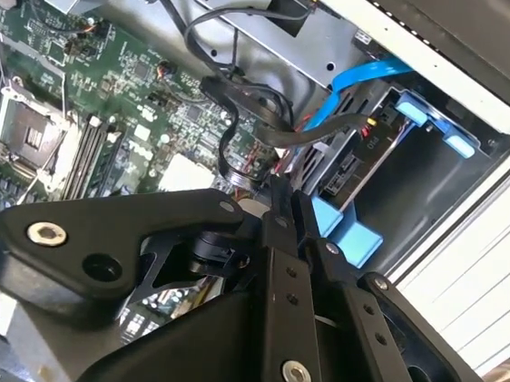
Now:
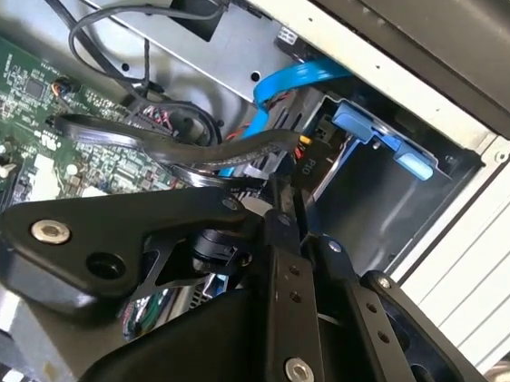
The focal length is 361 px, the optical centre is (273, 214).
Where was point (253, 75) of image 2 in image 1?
[329, 66]
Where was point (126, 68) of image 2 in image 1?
[214, 54]
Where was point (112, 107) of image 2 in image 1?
[201, 87]
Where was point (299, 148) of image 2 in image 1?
[366, 128]
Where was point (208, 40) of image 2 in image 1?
[294, 36]
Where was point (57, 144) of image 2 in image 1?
[154, 117]
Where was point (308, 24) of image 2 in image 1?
[384, 33]
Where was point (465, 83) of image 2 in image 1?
[506, 80]
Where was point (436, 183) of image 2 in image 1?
[478, 162]
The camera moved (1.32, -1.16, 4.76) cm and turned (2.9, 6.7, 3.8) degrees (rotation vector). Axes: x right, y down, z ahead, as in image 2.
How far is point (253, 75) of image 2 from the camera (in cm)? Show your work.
In image 1: (329, 66)
Lens distortion: small
With the camera's turn undone = (329, 66) rotated by (-2.9, -6.7, -3.8) degrees = (277, 86)
Shift in x = 277 - 253 = 24 px
Pixels from centre = 277 - 273 = 4 px
Depth = (focal length * move right - pixels from centre * move ahead) / shift = (361 * 1.32 - 4 * 4.76) / 24 = (476.52 - 19.04) / 24 = 457.48 / 24 = 19.1 cm
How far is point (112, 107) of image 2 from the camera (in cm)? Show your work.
In image 1: (201, 87)
Lens distortion: small
With the camera's turn undone = (201, 87) rotated by (-2.9, -6.7, -3.8) degrees = (150, 110)
Shift in x = 150 - 112 = 38 px
Pixels from centre = 150 - 273 = -123 px
Depth = (focal length * move right - pixels from centre * move ahead) / shift = (361 * 1.32 - (-123) * 4.76) / 38 = (476.52 - (-585.48)) / 38 = 1062 / 38 = 27.9 cm
